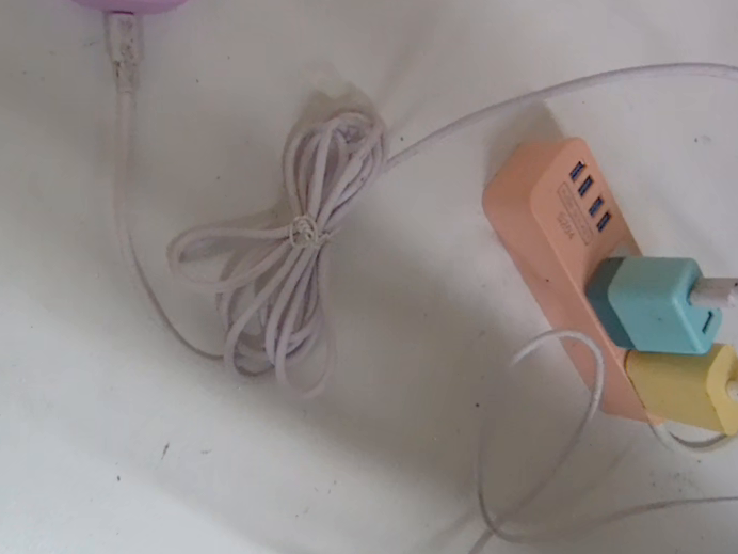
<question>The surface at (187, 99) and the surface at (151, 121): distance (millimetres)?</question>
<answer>~17 mm</answer>
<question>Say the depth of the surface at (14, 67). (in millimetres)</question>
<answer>~235 mm</answer>
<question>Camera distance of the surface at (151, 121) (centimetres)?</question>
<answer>~26.6 cm</answer>
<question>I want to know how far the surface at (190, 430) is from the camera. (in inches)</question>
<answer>~11.1 in</answer>
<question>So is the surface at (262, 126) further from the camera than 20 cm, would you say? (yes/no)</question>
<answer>yes</answer>
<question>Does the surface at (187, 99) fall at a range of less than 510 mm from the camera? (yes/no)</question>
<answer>yes</answer>
